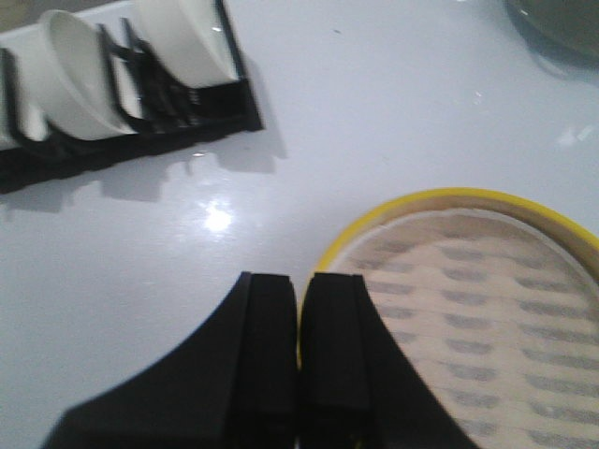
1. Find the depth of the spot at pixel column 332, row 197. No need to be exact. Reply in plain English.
Judging by eye, the spot at pixel column 332, row 197 is 444 mm from the camera.
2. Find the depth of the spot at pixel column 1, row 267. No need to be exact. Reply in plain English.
From where the picture was taken, the spot at pixel column 1, row 267 is about 434 mm away.
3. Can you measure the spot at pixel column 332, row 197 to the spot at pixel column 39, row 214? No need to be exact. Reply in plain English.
Measured point to point, the spot at pixel column 332, row 197 and the spot at pixel column 39, row 214 are 288 mm apart.
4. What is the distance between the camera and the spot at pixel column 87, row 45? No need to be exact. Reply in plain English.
The spot at pixel column 87, row 45 appears at a camera distance of 422 mm.
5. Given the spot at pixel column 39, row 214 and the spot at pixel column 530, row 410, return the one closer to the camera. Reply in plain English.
Looking at the spot at pixel column 39, row 214 and the spot at pixel column 530, row 410, the camera sits closer to the spot at pixel column 530, row 410.
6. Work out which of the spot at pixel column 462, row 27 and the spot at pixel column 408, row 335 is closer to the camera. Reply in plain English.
For the spot at pixel column 462, row 27 versus the spot at pixel column 408, row 335, closer to the camera is the spot at pixel column 408, row 335.
